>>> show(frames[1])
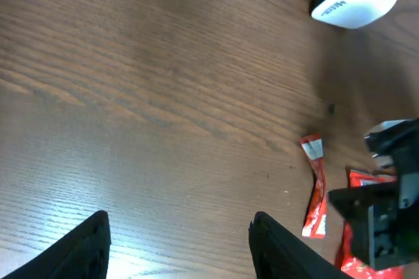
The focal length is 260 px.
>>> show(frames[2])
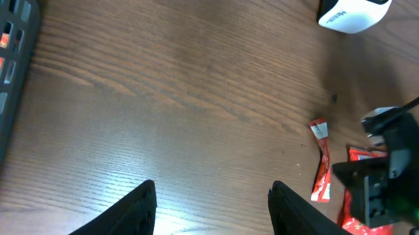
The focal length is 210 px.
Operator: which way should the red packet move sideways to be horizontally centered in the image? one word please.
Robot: left
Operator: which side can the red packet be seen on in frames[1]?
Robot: right
